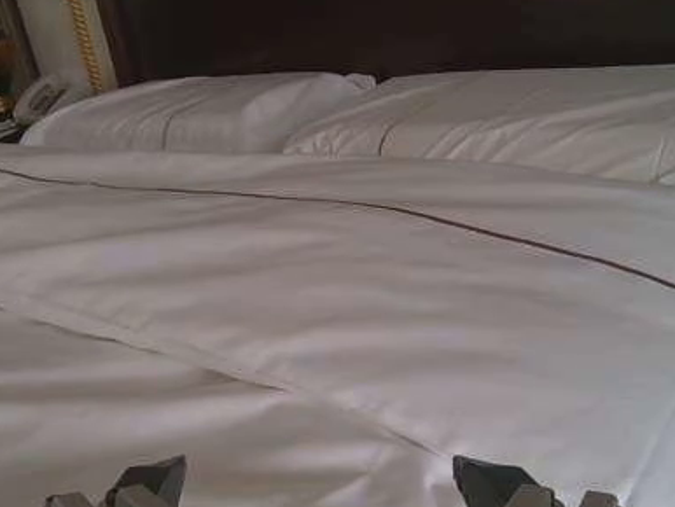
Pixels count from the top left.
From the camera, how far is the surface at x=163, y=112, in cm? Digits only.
146.5
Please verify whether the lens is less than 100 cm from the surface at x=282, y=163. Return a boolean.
true
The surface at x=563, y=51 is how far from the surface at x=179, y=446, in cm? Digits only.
106.0
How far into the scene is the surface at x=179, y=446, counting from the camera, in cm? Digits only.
46.5
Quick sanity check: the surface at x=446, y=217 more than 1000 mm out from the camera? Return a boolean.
false
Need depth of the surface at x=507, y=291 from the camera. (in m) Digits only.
0.471
